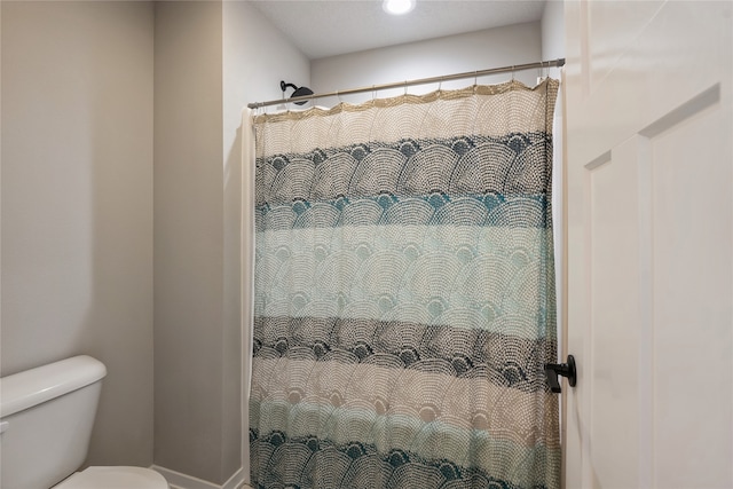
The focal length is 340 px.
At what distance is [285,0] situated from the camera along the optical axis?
5.85ft

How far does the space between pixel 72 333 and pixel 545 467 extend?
6.23ft

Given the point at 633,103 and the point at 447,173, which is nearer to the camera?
the point at 633,103

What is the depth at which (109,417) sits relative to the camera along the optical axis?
151 centimetres

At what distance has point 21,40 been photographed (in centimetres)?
122

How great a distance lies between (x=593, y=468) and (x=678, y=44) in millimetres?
745

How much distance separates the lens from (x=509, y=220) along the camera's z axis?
1270 millimetres

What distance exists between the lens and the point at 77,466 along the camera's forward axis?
126 cm

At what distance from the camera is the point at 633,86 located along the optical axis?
49 cm

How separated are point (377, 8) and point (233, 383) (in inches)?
82.4

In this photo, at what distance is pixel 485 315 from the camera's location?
4.26 feet

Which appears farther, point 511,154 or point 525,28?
point 525,28

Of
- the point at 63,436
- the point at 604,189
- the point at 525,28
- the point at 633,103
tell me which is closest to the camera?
the point at 633,103

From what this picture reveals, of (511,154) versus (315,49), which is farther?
(315,49)

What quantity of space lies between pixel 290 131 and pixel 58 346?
1285mm

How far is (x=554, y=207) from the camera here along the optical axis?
1.38 meters

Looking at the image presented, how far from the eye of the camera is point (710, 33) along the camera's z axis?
0.32 m

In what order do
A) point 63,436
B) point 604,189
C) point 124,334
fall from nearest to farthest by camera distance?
point 604,189
point 63,436
point 124,334

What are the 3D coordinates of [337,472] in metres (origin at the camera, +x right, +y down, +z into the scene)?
(-0.13, 1.00, 1.50)

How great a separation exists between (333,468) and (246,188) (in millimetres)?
1353

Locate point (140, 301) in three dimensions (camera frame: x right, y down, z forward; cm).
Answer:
(-110, 28, 165)

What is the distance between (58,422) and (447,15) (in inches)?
101

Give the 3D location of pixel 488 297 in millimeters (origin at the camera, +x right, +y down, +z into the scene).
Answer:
(462, 200, 1293)
